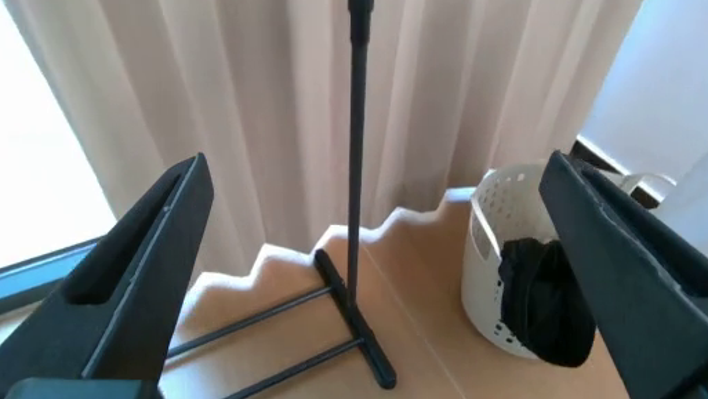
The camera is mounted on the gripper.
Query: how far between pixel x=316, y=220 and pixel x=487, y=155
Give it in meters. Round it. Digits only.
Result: 0.57
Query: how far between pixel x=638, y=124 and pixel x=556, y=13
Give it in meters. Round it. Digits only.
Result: 0.49
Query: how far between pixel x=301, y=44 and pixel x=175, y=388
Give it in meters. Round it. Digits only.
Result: 0.83
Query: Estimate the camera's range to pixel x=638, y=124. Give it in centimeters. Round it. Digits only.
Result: 137
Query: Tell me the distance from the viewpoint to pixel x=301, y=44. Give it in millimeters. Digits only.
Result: 863
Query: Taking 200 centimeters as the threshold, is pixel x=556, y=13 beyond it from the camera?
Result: No.
